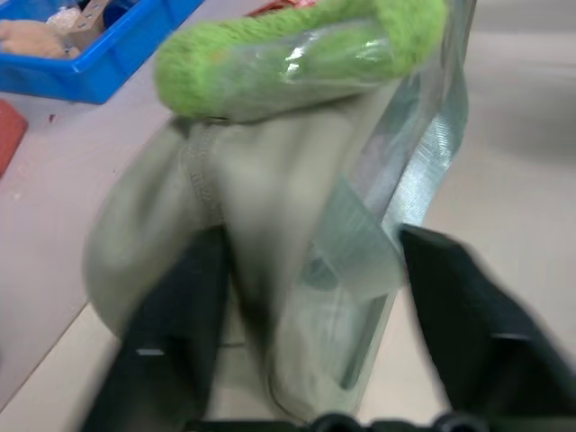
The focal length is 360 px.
Find the depth of the spot at pixel (281, 91). In cm, please. Round it. Leave out the unit.
=> 9
What depth does the camera see the spot at pixel (299, 93) at? In cm, please. Round it. Leave out the unit.
=> 9
Range to the spot at pixel (531, 67)? In cm, please. Round it. Leave out the unit.
=> 33
